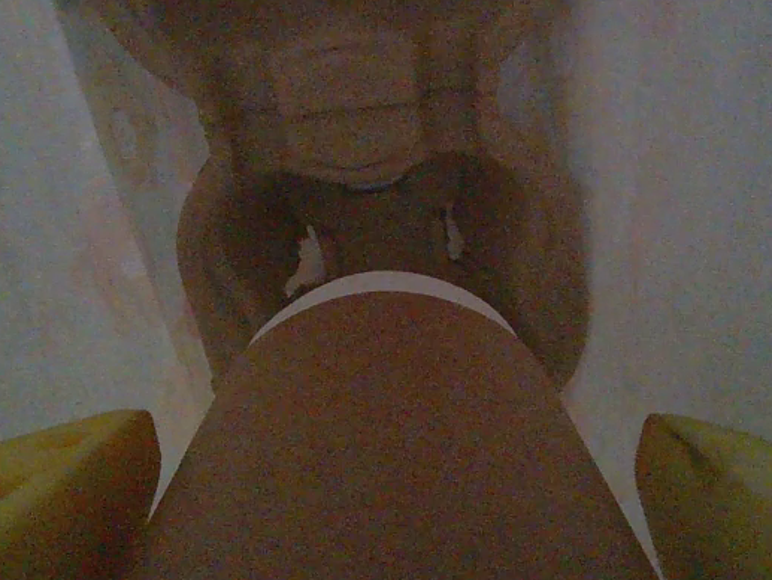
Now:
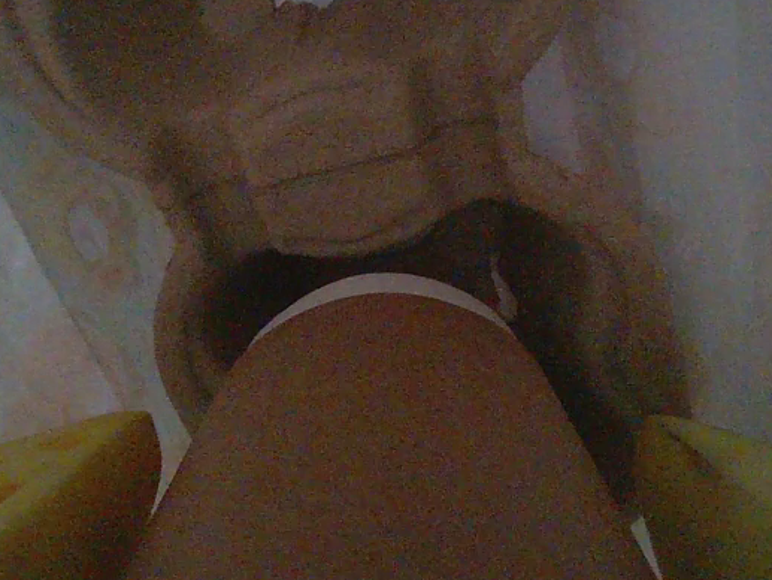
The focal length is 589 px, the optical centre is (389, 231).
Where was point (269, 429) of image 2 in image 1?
on the gripper
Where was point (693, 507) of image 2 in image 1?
on the gripper
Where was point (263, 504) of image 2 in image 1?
on the gripper
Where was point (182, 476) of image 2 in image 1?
on the gripper
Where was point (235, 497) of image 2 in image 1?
on the gripper
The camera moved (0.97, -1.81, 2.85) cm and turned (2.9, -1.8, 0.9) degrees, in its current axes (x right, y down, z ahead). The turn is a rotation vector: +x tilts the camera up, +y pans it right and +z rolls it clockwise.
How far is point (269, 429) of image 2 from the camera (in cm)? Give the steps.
Match in image 1: it moves with the camera, so can't triangulate
Depth ≈ 7.0 cm
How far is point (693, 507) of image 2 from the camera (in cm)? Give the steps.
Match in image 1: it moves with the camera, so can't triangulate
Depth ≈ 6.4 cm
